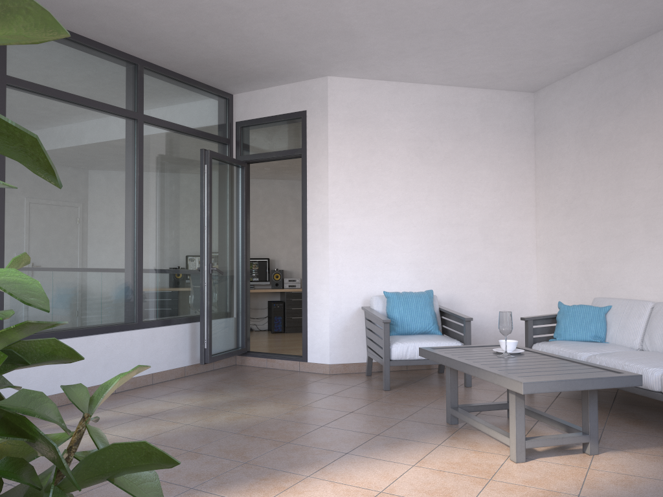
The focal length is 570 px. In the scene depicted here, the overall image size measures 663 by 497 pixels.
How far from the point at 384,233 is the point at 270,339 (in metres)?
3.90

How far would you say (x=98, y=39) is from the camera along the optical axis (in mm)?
4677

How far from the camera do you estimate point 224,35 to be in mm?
4598

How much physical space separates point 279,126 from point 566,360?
12.1 ft

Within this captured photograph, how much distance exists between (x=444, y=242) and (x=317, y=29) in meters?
2.49

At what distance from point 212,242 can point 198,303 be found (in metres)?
0.66

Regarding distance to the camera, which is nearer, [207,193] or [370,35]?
[370,35]

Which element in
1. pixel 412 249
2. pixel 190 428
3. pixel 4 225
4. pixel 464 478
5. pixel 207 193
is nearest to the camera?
pixel 464 478

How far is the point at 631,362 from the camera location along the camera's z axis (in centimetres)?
383

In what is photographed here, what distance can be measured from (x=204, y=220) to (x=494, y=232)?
298cm

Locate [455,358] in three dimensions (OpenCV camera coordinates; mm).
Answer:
(762, 678, 3528)

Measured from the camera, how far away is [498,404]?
3.87 m

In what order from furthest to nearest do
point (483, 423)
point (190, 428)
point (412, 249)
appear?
point (412, 249) → point (190, 428) → point (483, 423)

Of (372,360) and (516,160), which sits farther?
(516,160)

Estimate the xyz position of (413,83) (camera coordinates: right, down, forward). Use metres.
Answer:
(0.83, -1.67, 5.83)

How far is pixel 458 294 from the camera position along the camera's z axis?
5.89m

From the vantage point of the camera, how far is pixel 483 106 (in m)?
6.03

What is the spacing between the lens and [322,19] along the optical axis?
4317mm

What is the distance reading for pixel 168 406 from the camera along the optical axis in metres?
4.30

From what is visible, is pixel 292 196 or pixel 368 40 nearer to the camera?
pixel 368 40

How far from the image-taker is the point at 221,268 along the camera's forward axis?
565cm

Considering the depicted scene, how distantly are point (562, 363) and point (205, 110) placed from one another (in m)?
4.18

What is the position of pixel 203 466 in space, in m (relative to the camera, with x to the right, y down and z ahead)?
(-0.67, 1.14, 3.01)
